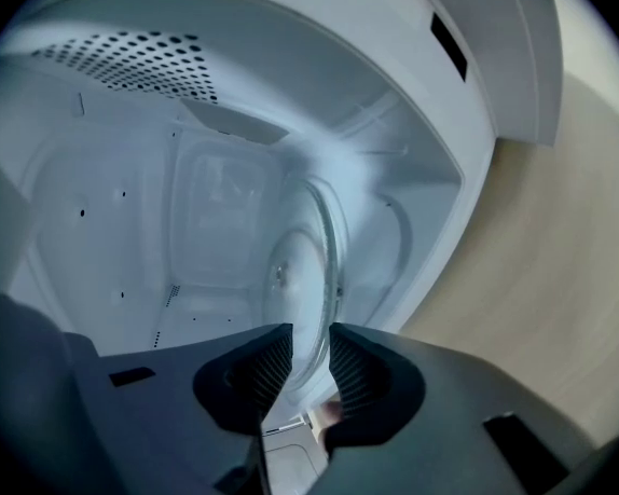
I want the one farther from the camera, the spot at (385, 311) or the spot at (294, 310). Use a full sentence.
Of the spot at (385, 311) and the spot at (294, 310), the one with the larger depth is the spot at (294, 310).
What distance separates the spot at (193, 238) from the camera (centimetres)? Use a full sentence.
Looking through the camera, the spot at (193, 238) is about 24.8 cm away.
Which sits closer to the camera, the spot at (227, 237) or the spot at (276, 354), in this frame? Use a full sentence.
Between the spot at (227, 237) and the spot at (276, 354), the one closer to the camera is the spot at (276, 354).
